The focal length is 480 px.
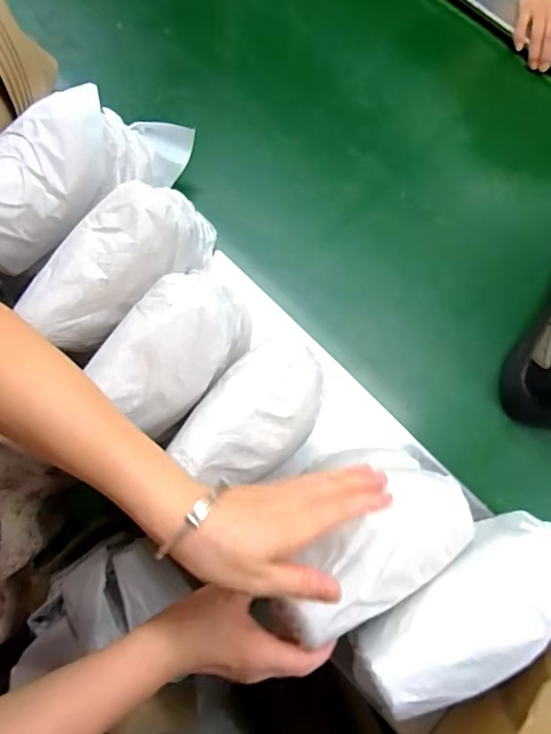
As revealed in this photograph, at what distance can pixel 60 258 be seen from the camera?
42.6cm

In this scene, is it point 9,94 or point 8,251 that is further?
point 9,94

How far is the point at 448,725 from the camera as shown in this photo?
50.4 cm

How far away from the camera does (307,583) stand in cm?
32.8

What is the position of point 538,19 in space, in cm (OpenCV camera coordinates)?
(38.1, -50.4, 68.2)

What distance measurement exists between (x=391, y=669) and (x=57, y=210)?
0.506m

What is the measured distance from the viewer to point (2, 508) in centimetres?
67.9

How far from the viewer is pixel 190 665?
0.377 m

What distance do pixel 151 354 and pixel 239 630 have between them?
228 millimetres

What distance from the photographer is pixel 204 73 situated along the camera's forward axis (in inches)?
27.84

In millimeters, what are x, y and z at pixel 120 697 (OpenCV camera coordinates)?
(-108, 226, 349)

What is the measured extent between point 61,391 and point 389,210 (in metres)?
0.520

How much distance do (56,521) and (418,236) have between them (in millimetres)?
864

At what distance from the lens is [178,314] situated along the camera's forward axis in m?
0.434

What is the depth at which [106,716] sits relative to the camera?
342mm

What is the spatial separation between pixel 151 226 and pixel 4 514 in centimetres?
52.0

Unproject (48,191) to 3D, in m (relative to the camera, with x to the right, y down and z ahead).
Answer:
(-0.224, -0.174, 0.454)

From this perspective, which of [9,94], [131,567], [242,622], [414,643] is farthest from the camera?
[131,567]

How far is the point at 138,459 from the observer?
329mm

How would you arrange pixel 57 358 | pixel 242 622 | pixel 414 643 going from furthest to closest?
pixel 414 643 > pixel 242 622 > pixel 57 358

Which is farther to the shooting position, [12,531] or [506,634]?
[12,531]

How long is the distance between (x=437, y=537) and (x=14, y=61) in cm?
69.5

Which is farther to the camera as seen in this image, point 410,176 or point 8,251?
point 410,176
